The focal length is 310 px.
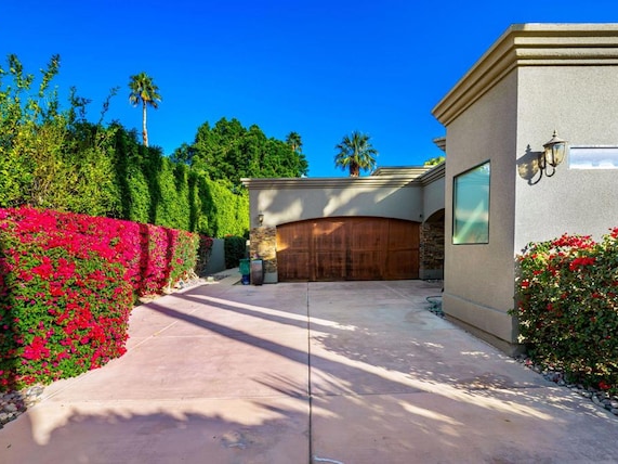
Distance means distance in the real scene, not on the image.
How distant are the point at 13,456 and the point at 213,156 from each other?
25.8 metres

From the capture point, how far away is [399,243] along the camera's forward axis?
10.8 metres

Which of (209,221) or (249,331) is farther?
(209,221)

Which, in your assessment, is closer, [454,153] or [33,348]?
[33,348]

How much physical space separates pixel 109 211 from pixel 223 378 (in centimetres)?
649

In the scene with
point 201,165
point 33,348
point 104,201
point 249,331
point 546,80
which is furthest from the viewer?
point 201,165

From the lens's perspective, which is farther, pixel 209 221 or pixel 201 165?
pixel 201 165

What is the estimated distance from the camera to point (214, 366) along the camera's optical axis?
3.46m

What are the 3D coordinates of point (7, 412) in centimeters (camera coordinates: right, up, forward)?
(-251, -149, 247)

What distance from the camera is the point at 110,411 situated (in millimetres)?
2516

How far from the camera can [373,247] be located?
10.7 metres

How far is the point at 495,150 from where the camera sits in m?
4.18

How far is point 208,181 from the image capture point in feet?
47.4

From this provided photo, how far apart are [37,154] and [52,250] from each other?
323cm

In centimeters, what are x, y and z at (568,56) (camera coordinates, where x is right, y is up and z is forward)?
(307, 207, 376)

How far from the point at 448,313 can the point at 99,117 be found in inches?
326

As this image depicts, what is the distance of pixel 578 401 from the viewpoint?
2.73m

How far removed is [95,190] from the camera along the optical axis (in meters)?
6.15

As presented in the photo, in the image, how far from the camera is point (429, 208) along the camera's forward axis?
1022cm

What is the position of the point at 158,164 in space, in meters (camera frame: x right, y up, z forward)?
(-4.88, 2.19, 9.80)

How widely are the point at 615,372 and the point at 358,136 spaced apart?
32.9m

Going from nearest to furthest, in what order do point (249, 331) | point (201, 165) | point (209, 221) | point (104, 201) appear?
point (249, 331), point (104, 201), point (209, 221), point (201, 165)

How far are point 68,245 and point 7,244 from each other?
19.7 inches
